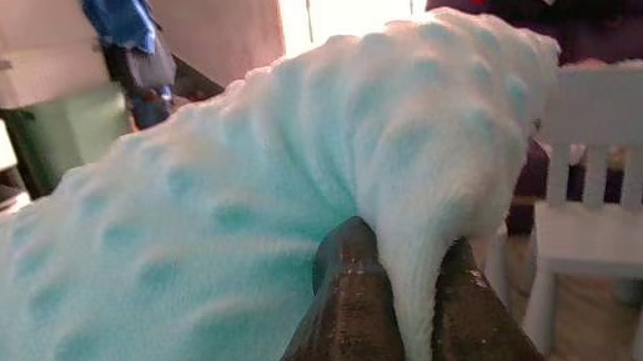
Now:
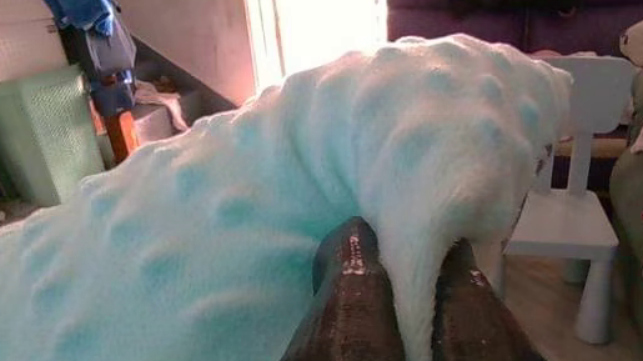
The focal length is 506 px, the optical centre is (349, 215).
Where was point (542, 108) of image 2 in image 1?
moved
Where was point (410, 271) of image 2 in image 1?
moved
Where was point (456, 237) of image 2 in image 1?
on the gripper
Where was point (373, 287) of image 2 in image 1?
on the gripper
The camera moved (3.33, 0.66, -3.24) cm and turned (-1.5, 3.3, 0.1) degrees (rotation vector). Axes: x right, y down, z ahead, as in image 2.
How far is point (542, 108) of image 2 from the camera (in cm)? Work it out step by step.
Same point in image 1: it moved, so can't triangulate
Depth by eye ≈ 12.9 cm
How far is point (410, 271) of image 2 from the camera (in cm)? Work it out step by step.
Same point in image 1: it moved, so can't triangulate
Depth by eye ≈ 7.2 cm
